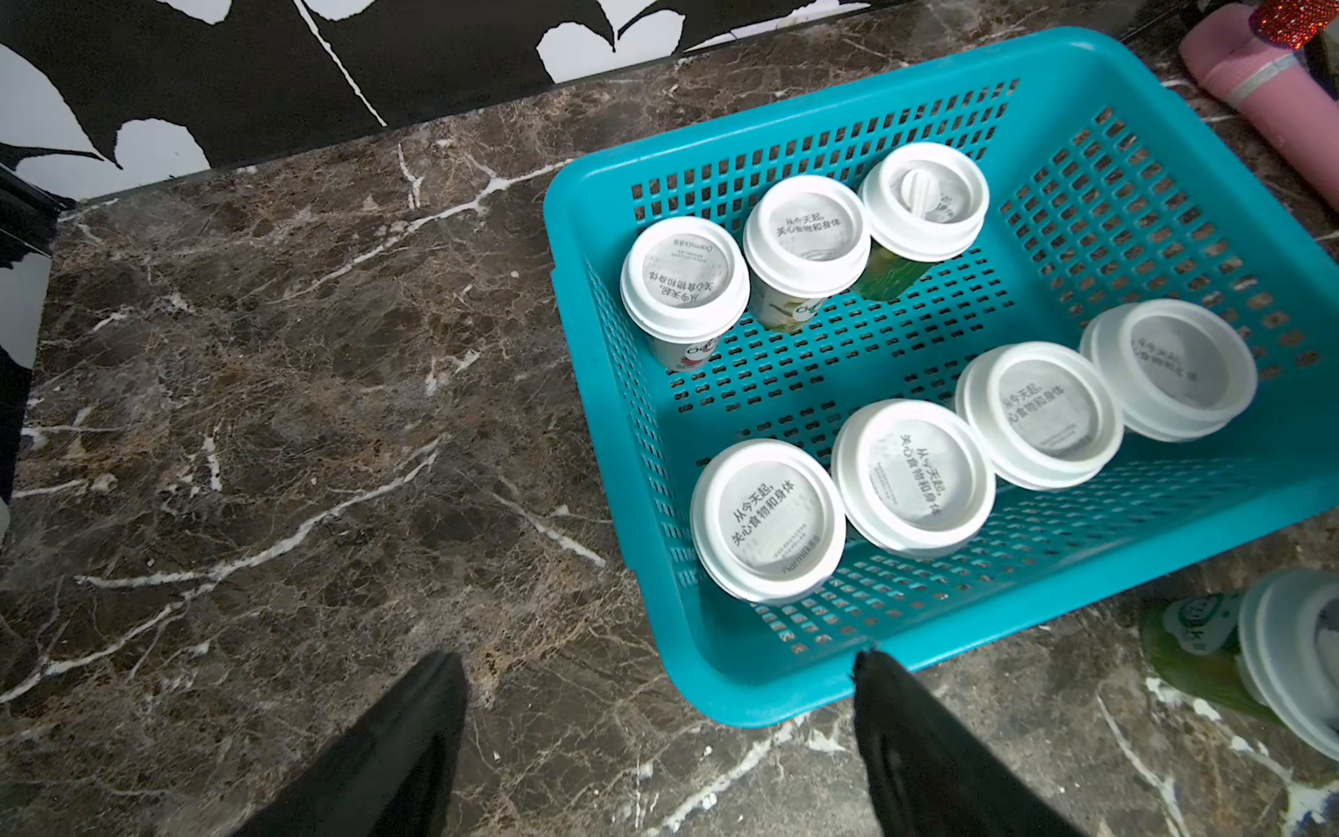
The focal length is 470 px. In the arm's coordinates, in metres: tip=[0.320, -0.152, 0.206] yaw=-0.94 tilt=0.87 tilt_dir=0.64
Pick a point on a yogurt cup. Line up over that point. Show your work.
Yogurt cup: at (685, 271)
Where the gripper would land: (660, 646)
Gap right in the picture ≈ 0.015 m
Gap up in the picture ≈ 0.178 m
Picture right, in the arm's axes = (cos(yaw), sin(yaw)) = (cos(-0.94), sin(-0.94)) = (0.590, -0.808)
Picture up, in the arm's axes = (-sin(yaw), cos(yaw)) = (0.808, 0.590)
Move = gap right * picture right + gap up * picture up = 0.015 * (0.590, -0.808) + 0.178 * (0.808, 0.590) = (0.153, 0.093) m
Goal = tip + move = (0.320, -0.152) + (0.153, 0.093) = (0.473, -0.059) m
Length of the move = sqrt(0.153^2 + 0.093^2) = 0.179 m
Lined up before moving (within 0.02 m)? 0.179 >= 0.02, so no
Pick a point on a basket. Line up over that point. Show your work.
Basket: at (1132, 213)
Where the gripper would land: (660, 646)
Gap right in the picture ≈ 0.284 m
Gap up in the picture ≈ 0.216 m
Picture right, in the arm's axes = (cos(yaw), sin(yaw)) = (cos(-0.94), sin(-0.94)) = (0.590, -0.808)
Picture up, in the arm's axes = (-sin(yaw), cos(yaw)) = (0.808, 0.590)
Move = gap right * picture right + gap up * picture up = 0.284 * (0.590, -0.808) + 0.216 * (0.808, 0.590) = (0.342, -0.102) m
Goal = tip + move = (0.320, -0.152) + (0.342, -0.102) = (0.662, -0.254) m
Length of the move = sqrt(0.342^2 + (-0.102)^2) = 0.357 m
Lined up before moving (within 0.02 m)? 0.357 >= 0.02, so no
